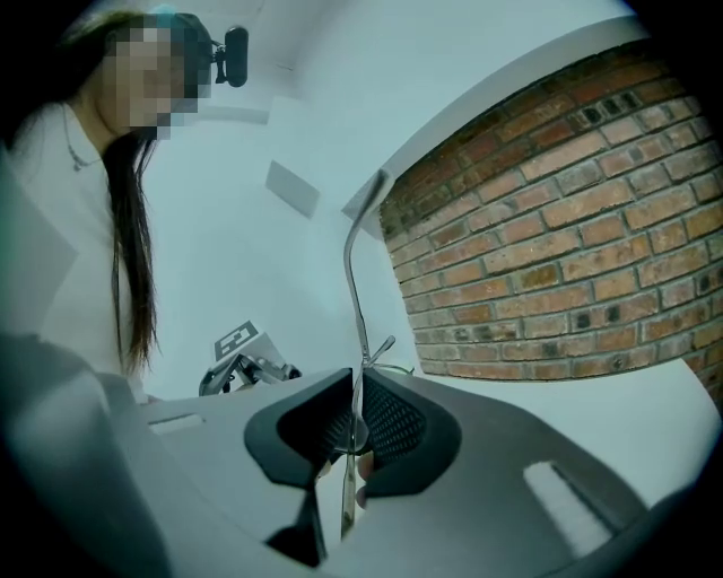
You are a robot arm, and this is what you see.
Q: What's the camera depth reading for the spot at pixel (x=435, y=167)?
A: 43.3 centimeters
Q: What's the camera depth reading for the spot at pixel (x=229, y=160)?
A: 50.3 centimeters
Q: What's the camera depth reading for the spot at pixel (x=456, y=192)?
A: 40.6 centimeters
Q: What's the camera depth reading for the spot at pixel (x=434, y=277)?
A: 51.1 centimeters
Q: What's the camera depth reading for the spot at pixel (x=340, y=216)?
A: 59.7 centimeters
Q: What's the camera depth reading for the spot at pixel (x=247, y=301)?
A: 45.3 centimeters
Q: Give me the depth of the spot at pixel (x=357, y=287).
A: 56.9 centimeters
